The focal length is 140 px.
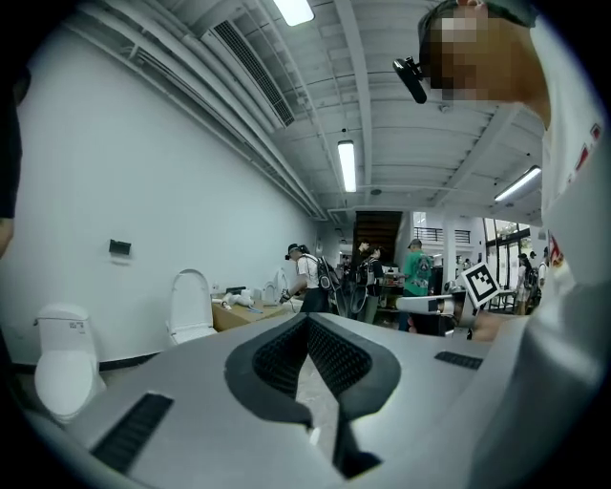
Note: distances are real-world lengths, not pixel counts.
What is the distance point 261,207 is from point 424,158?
2.716 meters

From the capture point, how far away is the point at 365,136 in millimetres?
1427

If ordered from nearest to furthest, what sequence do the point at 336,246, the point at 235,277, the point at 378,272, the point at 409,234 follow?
the point at 235,277, the point at 378,272, the point at 409,234, the point at 336,246

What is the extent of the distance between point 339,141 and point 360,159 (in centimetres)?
75.9

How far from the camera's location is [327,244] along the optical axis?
14.097 feet

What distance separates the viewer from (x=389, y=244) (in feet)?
12.732

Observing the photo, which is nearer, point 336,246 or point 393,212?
point 393,212

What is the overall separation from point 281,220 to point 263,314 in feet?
6.323

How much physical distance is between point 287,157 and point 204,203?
1.569 metres

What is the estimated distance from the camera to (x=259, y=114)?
3.902 ft

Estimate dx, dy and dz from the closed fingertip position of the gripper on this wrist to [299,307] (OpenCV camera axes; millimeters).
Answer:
(-76, 771, 1686)

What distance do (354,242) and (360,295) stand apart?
2.062 metres

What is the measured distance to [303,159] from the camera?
7.460 ft

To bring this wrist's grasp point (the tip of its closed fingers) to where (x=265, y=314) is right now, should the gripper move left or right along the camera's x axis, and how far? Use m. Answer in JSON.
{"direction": "left", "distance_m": 0.360}

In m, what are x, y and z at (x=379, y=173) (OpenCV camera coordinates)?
(1.352, -1.281, 2.279)

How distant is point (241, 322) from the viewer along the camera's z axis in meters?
1.034

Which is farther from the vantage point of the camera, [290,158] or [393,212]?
[393,212]

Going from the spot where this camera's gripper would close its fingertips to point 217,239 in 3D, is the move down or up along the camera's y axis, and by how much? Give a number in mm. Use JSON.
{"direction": "up", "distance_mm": 111}

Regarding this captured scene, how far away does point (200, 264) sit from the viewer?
1344mm

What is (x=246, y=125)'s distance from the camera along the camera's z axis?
4.285 ft

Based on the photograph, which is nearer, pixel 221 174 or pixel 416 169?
pixel 221 174

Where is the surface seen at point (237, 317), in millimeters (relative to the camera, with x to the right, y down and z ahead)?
(-556, 608, 1056)

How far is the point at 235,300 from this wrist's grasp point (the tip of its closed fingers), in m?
1.561

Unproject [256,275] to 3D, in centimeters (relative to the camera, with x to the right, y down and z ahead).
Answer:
(-75.3, 49.2, 216.5)

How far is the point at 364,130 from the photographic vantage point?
135.2cm

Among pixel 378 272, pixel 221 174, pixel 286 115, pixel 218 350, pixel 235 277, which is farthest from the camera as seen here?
pixel 378 272

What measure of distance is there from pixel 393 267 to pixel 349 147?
3088 mm
